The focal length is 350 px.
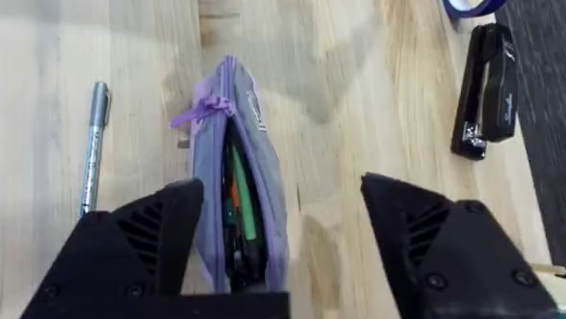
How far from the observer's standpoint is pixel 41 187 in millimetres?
322

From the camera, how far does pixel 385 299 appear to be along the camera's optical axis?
0.379 metres

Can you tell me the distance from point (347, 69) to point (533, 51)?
66.69 inches

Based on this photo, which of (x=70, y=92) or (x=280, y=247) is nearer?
(x=280, y=247)

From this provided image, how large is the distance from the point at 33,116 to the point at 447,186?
449mm

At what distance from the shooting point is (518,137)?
463 mm

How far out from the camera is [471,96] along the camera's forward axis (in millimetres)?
441

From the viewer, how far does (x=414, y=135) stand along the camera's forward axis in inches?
16.77

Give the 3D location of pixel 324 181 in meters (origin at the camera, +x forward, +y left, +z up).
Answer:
(0.388, -0.046, -0.024)

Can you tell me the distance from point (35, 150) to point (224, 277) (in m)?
0.219

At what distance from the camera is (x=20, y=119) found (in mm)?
328

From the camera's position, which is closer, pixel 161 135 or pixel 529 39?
pixel 161 135

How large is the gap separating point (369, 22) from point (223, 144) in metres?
0.276

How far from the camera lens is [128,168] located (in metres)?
0.343

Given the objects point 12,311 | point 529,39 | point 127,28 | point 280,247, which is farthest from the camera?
point 529,39

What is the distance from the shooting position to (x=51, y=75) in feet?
1.122

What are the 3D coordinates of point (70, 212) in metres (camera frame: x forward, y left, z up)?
(0.323, 0.196, -0.049)

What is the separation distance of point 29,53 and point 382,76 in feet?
1.247

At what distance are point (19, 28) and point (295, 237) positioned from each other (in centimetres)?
34.5

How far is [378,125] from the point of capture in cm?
41.7

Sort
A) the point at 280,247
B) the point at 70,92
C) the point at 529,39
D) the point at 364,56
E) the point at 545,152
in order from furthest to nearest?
the point at 529,39
the point at 545,152
the point at 364,56
the point at 70,92
the point at 280,247

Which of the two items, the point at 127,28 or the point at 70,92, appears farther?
the point at 127,28

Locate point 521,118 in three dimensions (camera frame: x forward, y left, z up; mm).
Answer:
(1552, -1046, 182)
